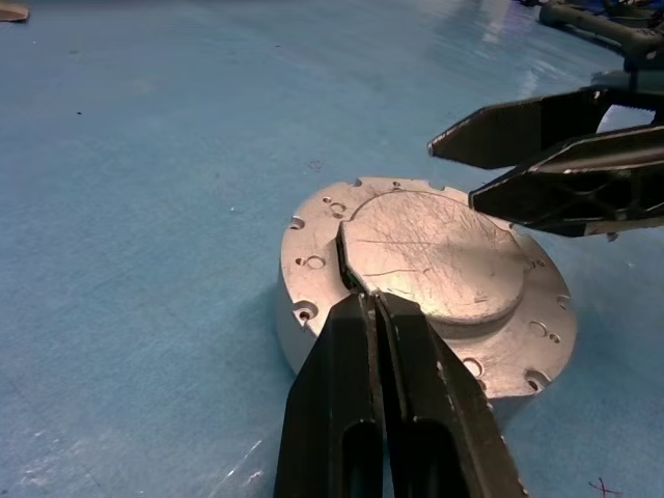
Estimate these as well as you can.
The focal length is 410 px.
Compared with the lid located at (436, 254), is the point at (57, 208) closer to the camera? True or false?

false

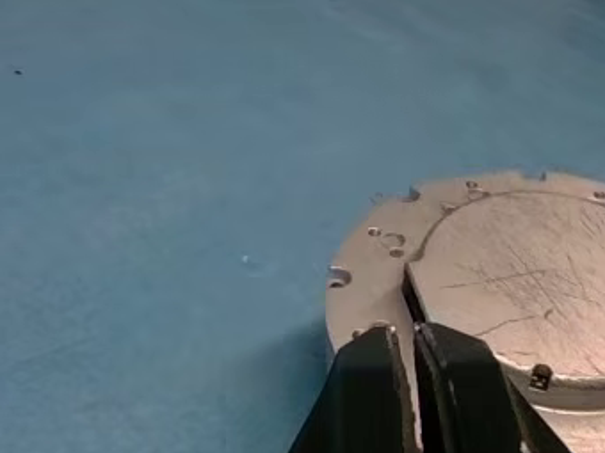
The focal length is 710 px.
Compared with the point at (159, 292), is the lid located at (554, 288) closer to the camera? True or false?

true

